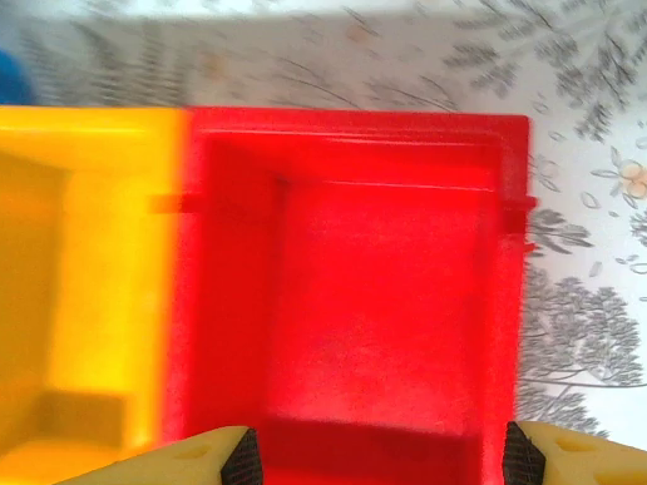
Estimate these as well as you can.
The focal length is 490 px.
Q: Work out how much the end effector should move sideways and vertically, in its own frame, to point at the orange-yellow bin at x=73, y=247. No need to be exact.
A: Move the gripper 16 cm left and 3 cm down.
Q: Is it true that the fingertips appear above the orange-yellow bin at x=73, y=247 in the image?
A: No.
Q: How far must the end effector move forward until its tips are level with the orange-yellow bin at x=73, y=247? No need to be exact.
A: That'd be 17 cm.
